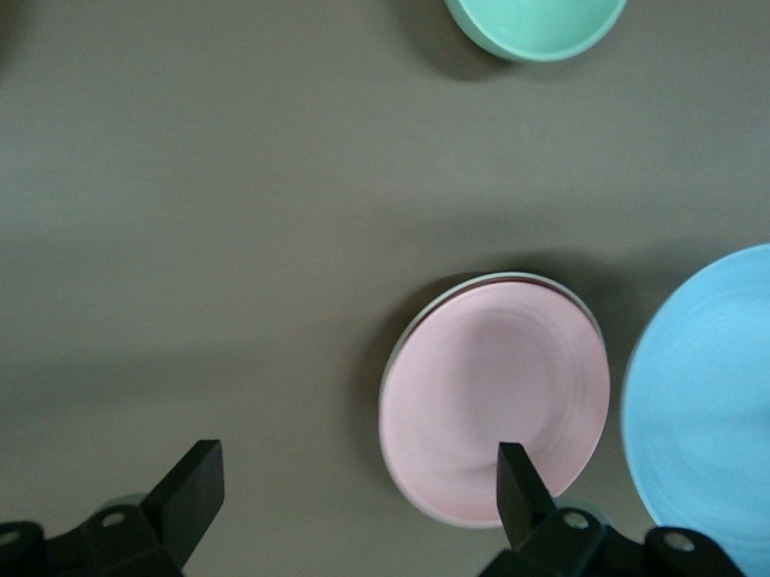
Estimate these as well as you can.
Sideways move to line up with the pink plate near (493, 398), please. Answer in inches. No need to be exact. Answer: Right 4 inches
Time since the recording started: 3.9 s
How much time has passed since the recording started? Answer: 3.9 s
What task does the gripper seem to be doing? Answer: Picking up or sorting dishes
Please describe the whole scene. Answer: A black two-fingered gripper is over a plain grey surface, seen from above. A pink round dish sits on top of another pale-rimmed dish near one finger, with part of a large blue plate to the right. Part of a mint green bowl shows at the top edge.
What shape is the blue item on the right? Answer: Round
